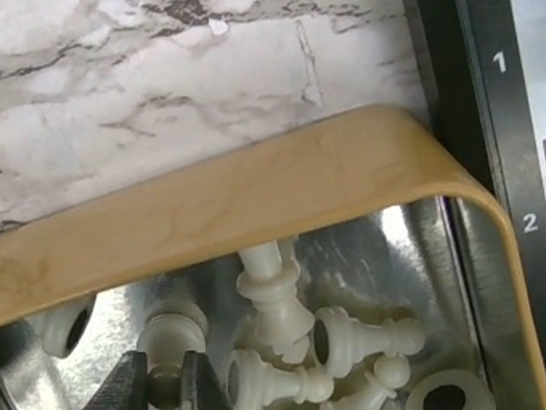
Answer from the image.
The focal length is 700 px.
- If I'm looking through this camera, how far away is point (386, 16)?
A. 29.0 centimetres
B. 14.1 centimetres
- B
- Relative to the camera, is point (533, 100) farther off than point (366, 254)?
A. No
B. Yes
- A
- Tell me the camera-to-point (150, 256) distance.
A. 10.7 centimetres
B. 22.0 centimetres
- A
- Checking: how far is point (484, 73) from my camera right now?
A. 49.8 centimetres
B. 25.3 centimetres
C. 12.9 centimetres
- C
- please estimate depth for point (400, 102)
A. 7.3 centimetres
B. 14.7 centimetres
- B
